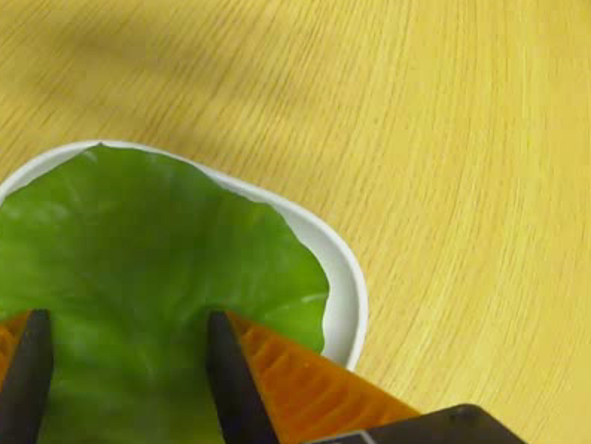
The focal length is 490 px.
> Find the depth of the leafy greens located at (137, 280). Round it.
15 cm
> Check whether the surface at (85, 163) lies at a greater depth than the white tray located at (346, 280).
No
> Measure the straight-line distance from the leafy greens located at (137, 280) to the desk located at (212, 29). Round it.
14 cm
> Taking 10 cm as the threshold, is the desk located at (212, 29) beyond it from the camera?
Yes
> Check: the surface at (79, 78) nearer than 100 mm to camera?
No
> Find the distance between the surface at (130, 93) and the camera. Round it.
19 cm
